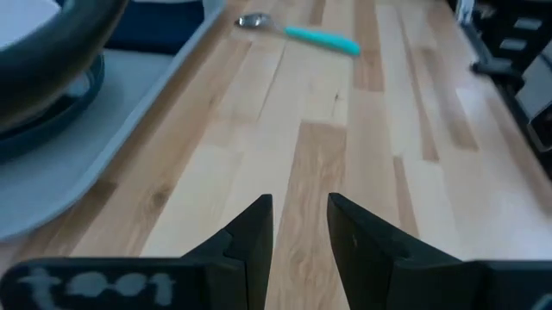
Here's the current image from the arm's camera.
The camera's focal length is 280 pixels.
vertical gripper jog to the teal-handled spoon at 252,21 in wrist frame (m): up by 0.11
the handle at 329,40 gripper-relative location (m): right by 0.06; up by 0.08; forward by 0.32
the teal-handled spoon at 252,21 sideways correction (m): left by 0.05
the teal-handled spoon at 252,21 forward separation from the jaw tips along the tool axis (m): 0.37
